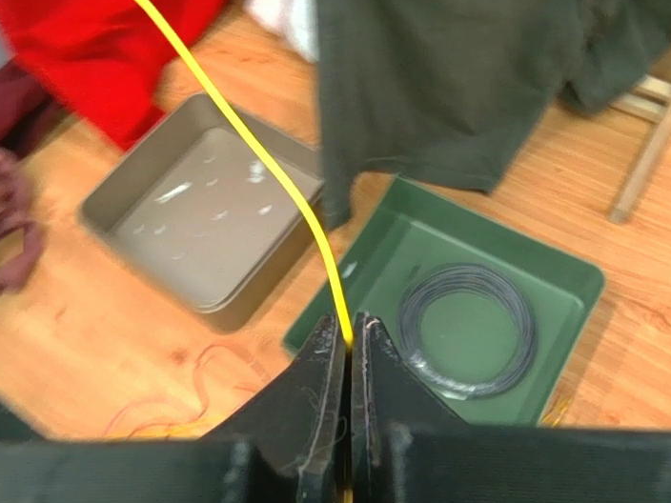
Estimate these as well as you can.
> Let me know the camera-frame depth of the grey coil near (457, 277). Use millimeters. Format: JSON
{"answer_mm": 557}
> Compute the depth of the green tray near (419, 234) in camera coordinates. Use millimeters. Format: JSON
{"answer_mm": 587}
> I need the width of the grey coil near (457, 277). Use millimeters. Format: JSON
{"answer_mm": 115}
